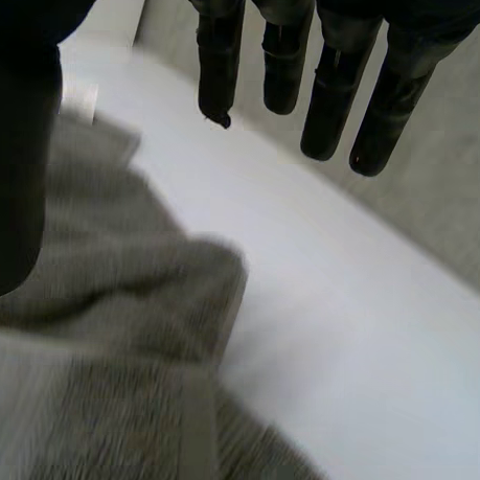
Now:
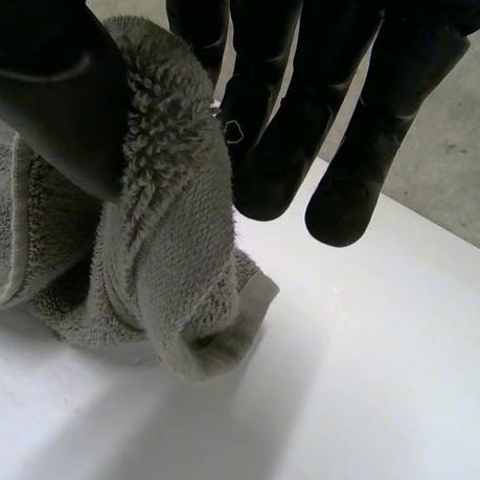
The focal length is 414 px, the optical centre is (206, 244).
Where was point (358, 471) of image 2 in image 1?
out of view
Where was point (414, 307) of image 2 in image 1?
out of view
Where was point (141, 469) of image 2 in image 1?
out of view
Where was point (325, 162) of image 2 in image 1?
out of view
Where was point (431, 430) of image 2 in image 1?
out of view
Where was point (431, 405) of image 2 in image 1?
out of view
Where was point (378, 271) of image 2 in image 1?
out of view
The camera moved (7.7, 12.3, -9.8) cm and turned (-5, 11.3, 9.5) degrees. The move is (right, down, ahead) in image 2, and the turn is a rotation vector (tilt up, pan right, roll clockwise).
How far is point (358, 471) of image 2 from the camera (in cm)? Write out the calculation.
Same point in image 1: out of view, so can't triangulate
Estimated depth ~ 22.2 cm
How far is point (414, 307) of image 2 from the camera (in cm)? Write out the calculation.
Same point in image 1: out of view, so can't triangulate
Estimated depth ~ 38.8 cm
